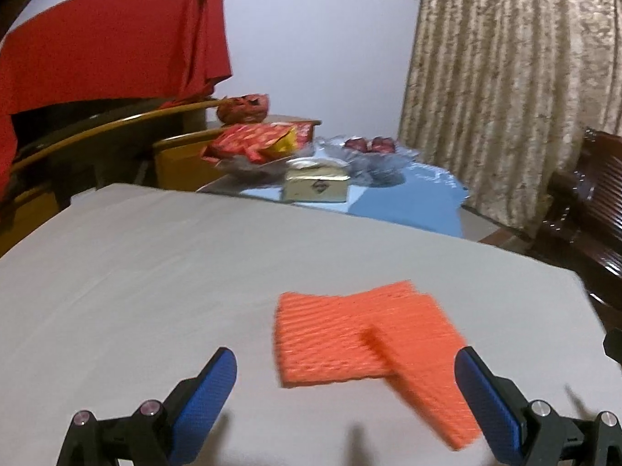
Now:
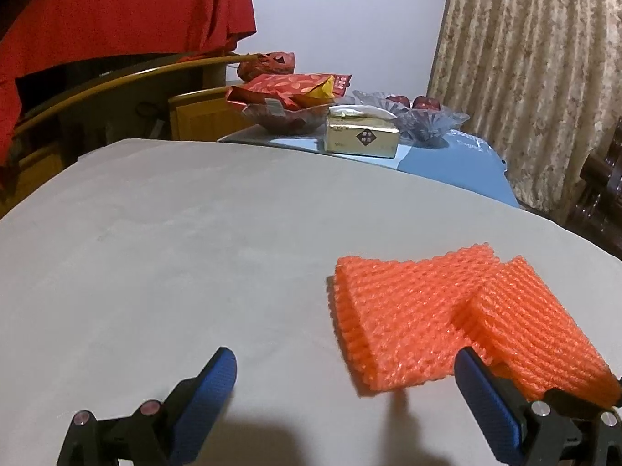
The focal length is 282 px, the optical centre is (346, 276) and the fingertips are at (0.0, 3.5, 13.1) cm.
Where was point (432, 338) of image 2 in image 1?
[337, 353]
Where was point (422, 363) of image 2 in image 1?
[326, 370]
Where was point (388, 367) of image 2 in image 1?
[301, 371]
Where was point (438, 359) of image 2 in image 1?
[341, 368]
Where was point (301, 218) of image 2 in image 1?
[257, 264]
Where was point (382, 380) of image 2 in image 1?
[295, 380]
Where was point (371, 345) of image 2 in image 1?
[291, 358]
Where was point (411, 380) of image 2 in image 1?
[318, 380]
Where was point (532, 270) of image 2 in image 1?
[434, 300]
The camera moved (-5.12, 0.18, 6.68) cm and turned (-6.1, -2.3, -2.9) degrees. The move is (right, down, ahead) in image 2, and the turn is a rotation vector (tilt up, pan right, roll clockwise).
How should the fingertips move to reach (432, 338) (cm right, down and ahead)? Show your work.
Same point in image 1: (337, 353)
Lens distortion: small
With the camera's turn undone = (337, 353) rotated by (6.1, 2.3, 2.9) degrees = (345, 321)
Parallax in x = 345 - 432 = -87 px
Pixels from centre = 345 - 346 = -1 px
Depth = (focal length · move right - pixels from centre · move ahead) / parallax = (282 · (-5.12) - (-1) · 6.68) / (-87) = (-1443.84 - (-6.68)) / (-87) = -1437.16 / (-87) = 16.5 cm
Right of the camera ≈ 5.2 cm
Down from the camera ≈ 3.8 cm
Offset = (right, down, depth) - fingertips = (5.2, 3.8, 16.5) - (0.0, 3.5, 13.1) = (5.2, 0.3, 3.4) cm
Between the fingers? no
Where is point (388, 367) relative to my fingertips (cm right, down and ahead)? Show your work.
Same point in image 1: (301, 371)
Lens distortion: too large to triangulate
Depth by eye ≈ 13.8 cm
Right of the camera ≈ 2.1 cm
Down from the camera ≈ 4.6 cm
Offset = (right, down, depth) - fingertips = (2.1, 4.6, 13.8) - (0.0, 3.5, 13.1) = (2.1, 1.1, 0.7) cm
Between the fingers? maybe
